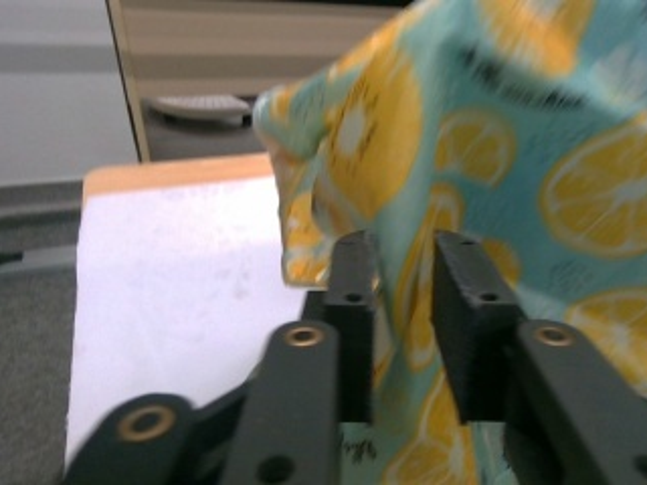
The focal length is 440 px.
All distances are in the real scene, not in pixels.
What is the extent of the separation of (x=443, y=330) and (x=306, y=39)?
154.8cm

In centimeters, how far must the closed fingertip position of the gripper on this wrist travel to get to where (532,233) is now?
6.2

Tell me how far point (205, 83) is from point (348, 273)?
1510 millimetres

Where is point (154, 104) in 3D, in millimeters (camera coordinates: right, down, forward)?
(-719, -594, 1939)

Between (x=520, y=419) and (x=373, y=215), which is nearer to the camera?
(x=520, y=419)

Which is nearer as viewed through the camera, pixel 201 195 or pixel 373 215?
pixel 373 215

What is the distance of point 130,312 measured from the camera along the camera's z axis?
34.6 cm

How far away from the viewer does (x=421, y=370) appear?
11.7 centimetres

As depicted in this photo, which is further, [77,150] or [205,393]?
[77,150]

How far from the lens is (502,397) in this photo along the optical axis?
0.08 m

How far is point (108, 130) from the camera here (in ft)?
4.60

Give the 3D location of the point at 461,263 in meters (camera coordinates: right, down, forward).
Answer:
(0.028, 0.004, 0.088)

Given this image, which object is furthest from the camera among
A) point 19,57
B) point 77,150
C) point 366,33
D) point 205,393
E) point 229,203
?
point 366,33

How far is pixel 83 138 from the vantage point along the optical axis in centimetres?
139.1

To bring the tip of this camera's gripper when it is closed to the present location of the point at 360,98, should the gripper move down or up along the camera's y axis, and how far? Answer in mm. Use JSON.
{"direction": "up", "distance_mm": 49}

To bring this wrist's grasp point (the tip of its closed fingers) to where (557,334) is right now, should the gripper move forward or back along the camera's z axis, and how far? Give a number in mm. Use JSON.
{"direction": "back", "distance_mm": 45}

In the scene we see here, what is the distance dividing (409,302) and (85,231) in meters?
0.39

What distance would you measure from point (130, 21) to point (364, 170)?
1413 mm

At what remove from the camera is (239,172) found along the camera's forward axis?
54.8 cm

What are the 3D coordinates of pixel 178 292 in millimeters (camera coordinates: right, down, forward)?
(-116, 40, 366)

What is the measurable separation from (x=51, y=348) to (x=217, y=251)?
2.786 ft

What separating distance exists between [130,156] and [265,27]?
604 mm

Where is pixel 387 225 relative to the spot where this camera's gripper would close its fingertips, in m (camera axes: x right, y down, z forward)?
(-0.002, -0.012, 0.001)

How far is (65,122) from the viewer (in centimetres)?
134.3

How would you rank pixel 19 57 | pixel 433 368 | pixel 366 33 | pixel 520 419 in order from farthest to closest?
pixel 366 33
pixel 19 57
pixel 433 368
pixel 520 419

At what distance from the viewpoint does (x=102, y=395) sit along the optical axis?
290 mm

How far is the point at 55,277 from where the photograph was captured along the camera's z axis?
1.22m
